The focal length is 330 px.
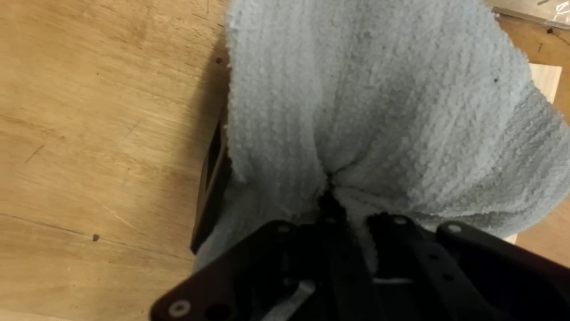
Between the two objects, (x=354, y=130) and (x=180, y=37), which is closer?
(x=354, y=130)

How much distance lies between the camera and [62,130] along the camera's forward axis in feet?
0.773

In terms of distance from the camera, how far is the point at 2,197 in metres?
0.239

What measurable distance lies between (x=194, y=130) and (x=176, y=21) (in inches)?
3.11

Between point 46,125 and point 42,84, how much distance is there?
0.029 meters

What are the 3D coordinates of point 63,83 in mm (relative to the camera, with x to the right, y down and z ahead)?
(-156, -55, 228)

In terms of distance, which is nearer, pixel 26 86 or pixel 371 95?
pixel 371 95

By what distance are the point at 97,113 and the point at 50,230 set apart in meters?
0.099

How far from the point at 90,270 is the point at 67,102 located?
0.444ft

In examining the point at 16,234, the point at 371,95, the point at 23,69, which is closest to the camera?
the point at 371,95

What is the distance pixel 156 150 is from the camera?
253 millimetres

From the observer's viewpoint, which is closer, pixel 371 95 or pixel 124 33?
pixel 371 95

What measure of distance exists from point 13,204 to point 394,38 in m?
0.281

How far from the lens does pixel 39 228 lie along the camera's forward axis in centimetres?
24.9

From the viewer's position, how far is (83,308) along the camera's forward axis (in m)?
0.273

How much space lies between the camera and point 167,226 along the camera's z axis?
10.61 inches

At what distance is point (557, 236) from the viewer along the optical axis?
361 mm

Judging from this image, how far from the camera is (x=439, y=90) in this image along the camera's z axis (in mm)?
127

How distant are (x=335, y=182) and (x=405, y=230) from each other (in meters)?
0.041

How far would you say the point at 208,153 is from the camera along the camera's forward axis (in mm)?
231

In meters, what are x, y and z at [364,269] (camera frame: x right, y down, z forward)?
(0.020, 0.028, 0.086)

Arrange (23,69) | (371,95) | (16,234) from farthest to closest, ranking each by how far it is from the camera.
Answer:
1. (16,234)
2. (23,69)
3. (371,95)

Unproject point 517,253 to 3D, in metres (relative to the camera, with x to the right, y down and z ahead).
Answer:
(0.071, 0.028, 0.100)
